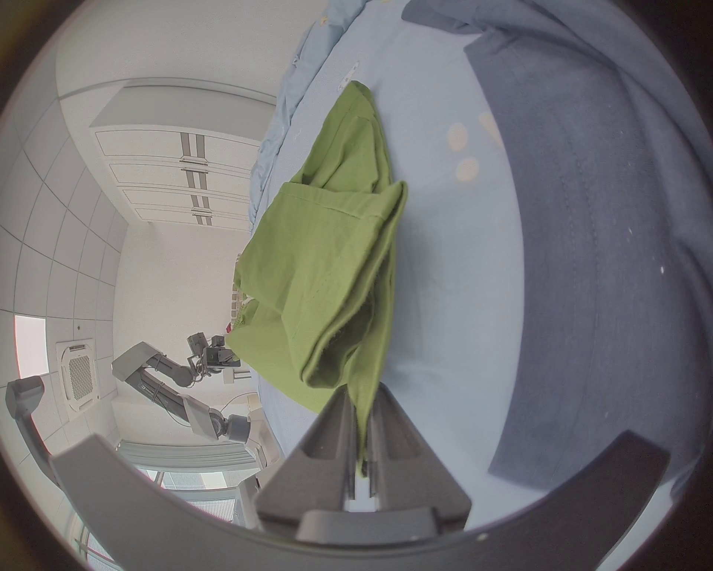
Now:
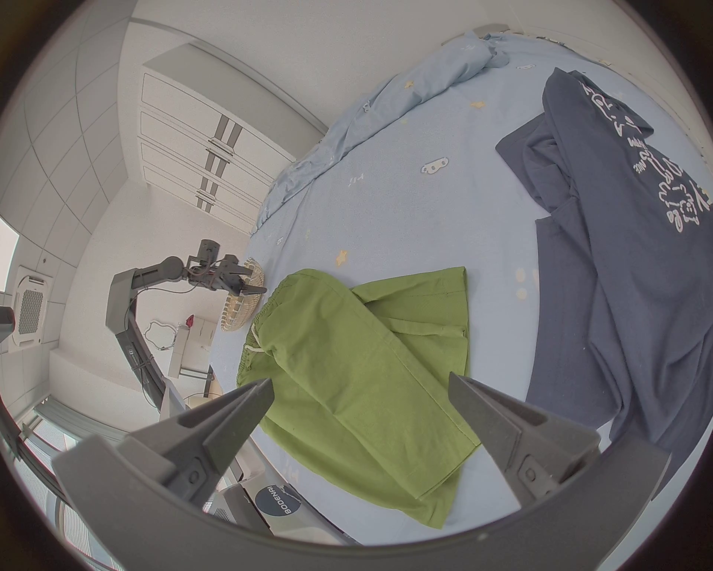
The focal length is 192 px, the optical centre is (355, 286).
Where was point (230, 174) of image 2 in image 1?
[213, 183]
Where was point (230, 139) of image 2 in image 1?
[198, 151]
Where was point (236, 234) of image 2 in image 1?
[240, 234]
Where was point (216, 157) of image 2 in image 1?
[194, 173]
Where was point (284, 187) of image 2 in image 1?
[257, 175]
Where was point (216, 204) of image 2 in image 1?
[213, 215]
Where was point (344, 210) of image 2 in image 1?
[289, 172]
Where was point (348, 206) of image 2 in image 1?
[292, 166]
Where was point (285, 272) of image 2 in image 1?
hidden
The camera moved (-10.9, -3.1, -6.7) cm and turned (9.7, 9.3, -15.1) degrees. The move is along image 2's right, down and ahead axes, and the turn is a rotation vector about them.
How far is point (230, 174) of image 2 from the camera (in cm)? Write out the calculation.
In image 1: (213, 183)
Lens distortion: too large to triangulate
Estimated depth ~ 138.5 cm
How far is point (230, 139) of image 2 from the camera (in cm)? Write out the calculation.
In image 1: (198, 151)
Lens distortion: too large to triangulate
Estimated depth ~ 105.1 cm
